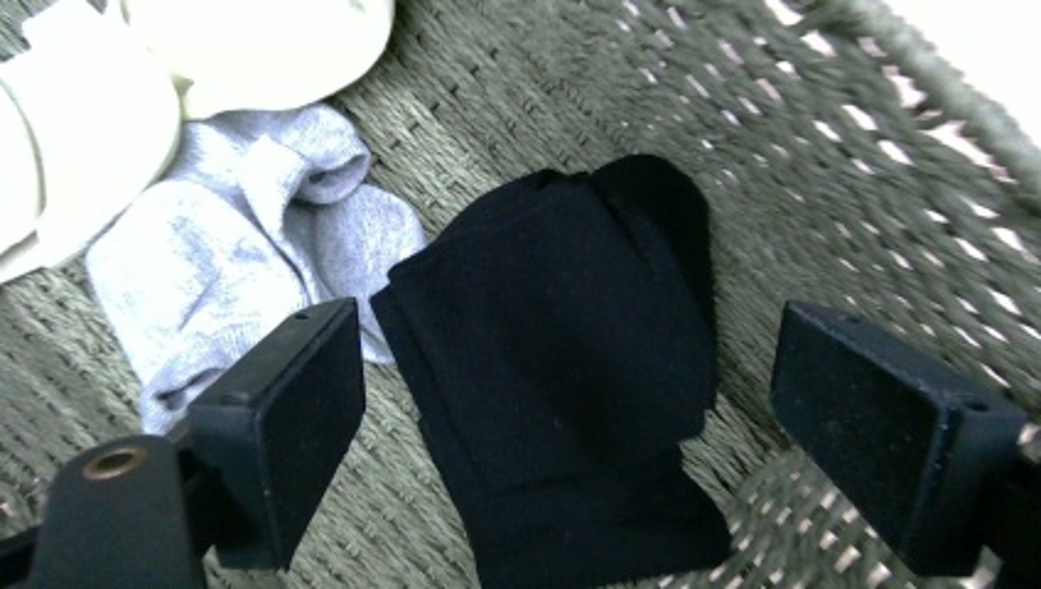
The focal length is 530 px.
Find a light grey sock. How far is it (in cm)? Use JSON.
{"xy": [261, 234], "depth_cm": 16.2}
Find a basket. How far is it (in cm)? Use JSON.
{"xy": [865, 170], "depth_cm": 11.8}
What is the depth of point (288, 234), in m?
0.16
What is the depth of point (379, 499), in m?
0.20
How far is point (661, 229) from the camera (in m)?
0.17
